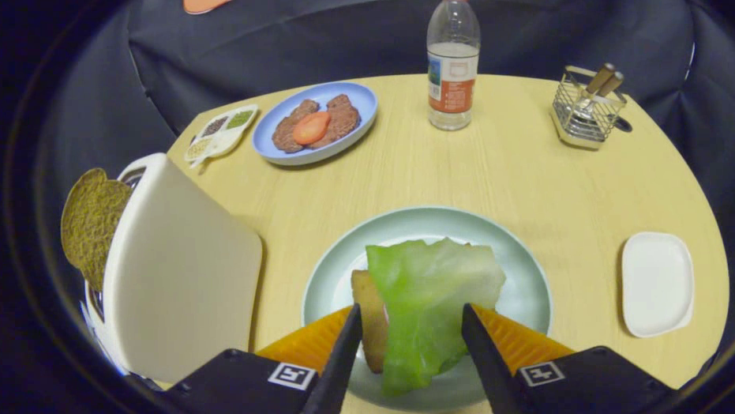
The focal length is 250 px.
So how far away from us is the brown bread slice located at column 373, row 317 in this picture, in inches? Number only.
7.1
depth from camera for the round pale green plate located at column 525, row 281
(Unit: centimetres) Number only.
18.0
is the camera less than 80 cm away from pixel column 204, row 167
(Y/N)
Y
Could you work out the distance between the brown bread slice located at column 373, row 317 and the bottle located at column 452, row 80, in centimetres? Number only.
30.1
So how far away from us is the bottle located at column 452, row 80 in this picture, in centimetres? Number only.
25.8
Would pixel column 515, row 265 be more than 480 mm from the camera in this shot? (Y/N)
N
